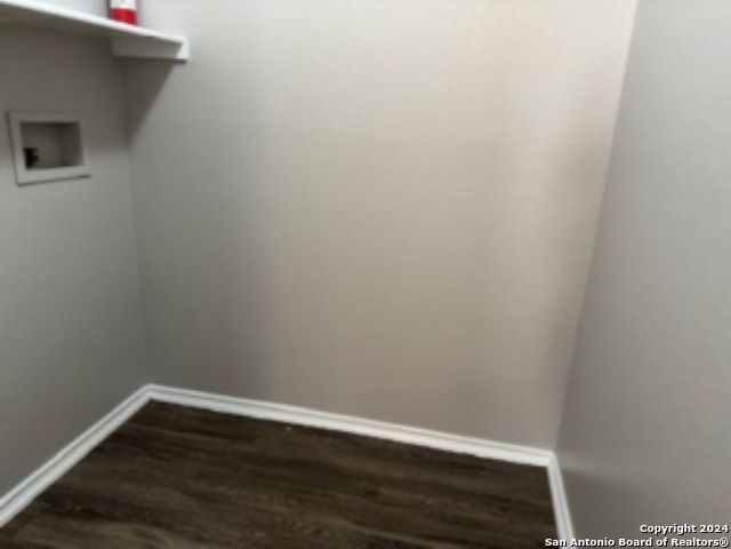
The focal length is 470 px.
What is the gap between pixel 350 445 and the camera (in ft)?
6.48

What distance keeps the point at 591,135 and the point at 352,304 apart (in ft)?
3.40

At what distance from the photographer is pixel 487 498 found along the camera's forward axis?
5.65 ft

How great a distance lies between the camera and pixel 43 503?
161cm

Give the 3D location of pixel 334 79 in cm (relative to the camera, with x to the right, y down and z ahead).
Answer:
(-11, -69, 168)

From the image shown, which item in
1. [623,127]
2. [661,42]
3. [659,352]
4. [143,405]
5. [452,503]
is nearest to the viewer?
[659,352]

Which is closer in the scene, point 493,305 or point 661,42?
point 661,42

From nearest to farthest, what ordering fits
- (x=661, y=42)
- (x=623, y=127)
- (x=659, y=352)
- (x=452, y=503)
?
(x=659, y=352), (x=661, y=42), (x=623, y=127), (x=452, y=503)

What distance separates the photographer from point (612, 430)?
1.21 metres

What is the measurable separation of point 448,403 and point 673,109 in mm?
1293

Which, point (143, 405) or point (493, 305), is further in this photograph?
point (143, 405)

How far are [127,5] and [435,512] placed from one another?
2.08m

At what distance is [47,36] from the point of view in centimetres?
153

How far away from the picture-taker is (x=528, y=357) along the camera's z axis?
1.79 m

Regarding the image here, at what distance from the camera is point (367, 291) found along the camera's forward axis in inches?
73.7

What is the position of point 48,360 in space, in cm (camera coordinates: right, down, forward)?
(-111, 30, 167)

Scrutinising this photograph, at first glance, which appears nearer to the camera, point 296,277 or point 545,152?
point 545,152

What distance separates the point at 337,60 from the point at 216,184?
675 mm

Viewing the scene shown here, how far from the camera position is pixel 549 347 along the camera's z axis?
1761 millimetres

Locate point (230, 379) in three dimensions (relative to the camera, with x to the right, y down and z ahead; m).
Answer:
(-0.61, 0.47, 2.14)

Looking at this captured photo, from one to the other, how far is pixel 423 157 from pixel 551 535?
1351 mm

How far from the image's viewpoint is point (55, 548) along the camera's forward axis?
1.45m

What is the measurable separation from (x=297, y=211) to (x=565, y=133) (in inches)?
38.9
